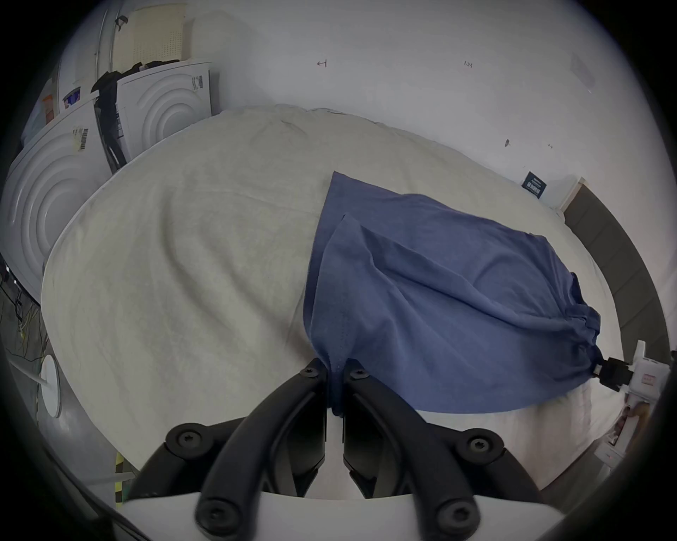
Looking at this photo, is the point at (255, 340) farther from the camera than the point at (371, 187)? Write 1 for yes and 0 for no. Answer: 0
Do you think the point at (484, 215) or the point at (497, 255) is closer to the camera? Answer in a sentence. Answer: That would be the point at (497, 255).
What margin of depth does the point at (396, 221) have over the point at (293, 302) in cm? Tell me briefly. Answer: Close to 7.7 cm.
